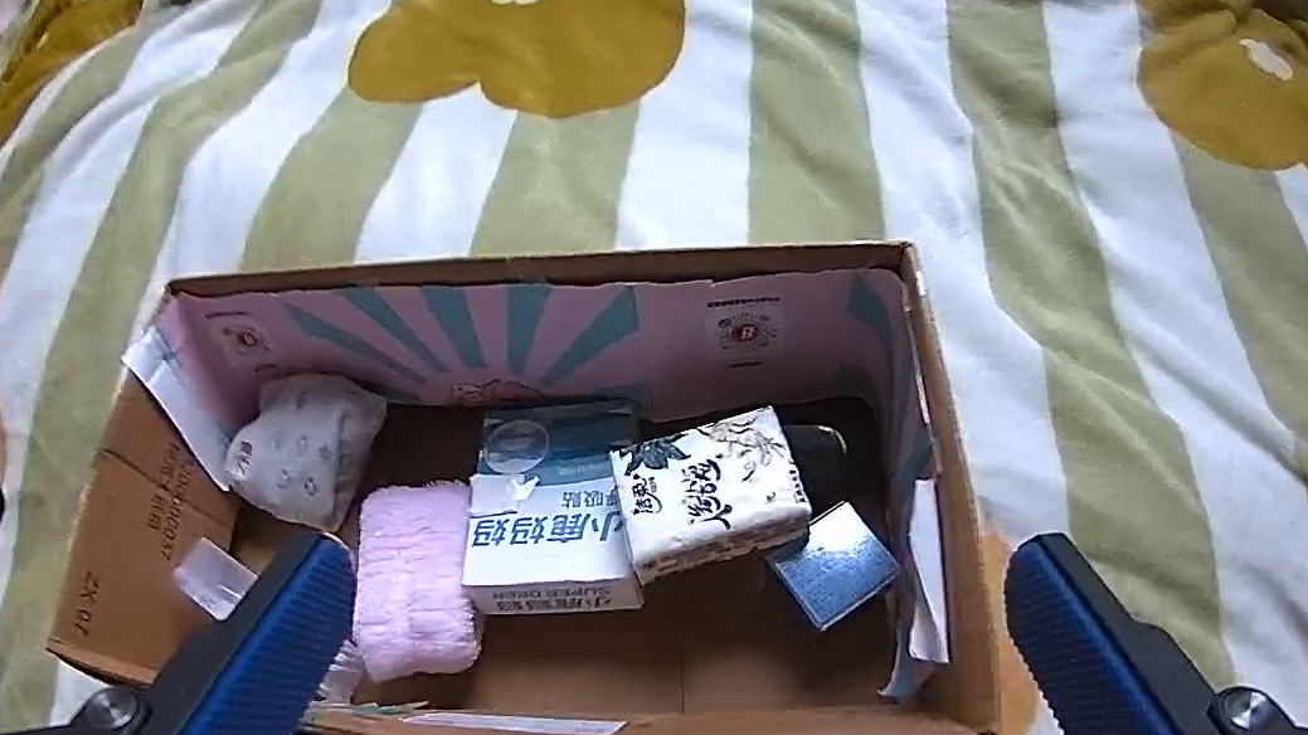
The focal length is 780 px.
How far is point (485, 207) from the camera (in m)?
0.39
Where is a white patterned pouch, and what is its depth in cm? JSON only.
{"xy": [305, 447], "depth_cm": 29.9}
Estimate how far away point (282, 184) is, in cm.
40.0
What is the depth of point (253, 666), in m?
0.08
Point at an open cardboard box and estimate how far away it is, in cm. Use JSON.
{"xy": [929, 375], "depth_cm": 22.8}
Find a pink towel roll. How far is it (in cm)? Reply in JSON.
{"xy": [412, 579], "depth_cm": 27.0}
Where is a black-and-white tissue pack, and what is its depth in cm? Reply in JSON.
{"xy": [714, 491], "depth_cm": 25.5}
